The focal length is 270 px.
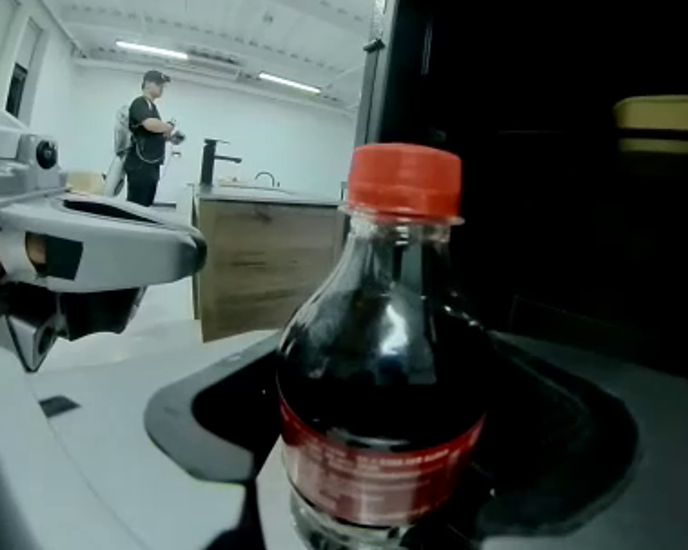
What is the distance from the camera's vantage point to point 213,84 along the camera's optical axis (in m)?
4.256

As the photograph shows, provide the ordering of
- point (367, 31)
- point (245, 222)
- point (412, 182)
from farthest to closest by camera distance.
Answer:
point (367, 31) → point (245, 222) → point (412, 182)

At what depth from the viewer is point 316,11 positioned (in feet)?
7.169

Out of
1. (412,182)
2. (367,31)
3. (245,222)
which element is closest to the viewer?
(412,182)

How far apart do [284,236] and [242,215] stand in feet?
0.474

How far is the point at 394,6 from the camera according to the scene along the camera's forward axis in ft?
0.530

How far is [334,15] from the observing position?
2270mm

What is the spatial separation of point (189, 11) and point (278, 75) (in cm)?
184.3

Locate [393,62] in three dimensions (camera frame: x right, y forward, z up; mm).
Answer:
(36, 182, 177)

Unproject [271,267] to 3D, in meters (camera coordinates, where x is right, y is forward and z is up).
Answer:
(-0.225, 0.865, 0.019)

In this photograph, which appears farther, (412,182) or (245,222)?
(245,222)

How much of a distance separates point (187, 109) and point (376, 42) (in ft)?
19.372

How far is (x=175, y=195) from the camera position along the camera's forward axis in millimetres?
4928

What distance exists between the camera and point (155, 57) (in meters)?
3.417

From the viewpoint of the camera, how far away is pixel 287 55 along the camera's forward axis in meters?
3.585

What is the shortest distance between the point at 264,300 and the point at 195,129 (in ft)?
17.449

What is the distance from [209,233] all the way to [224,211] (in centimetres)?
7.2

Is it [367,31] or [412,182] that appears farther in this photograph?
[367,31]

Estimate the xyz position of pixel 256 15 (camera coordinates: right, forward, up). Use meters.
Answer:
(-1.303, 2.494, 3.195)

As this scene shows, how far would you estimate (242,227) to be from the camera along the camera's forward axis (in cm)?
77.7

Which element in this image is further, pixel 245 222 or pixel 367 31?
pixel 367 31

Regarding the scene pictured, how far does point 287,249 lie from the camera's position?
87.2 centimetres

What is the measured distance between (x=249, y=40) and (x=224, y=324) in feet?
14.678
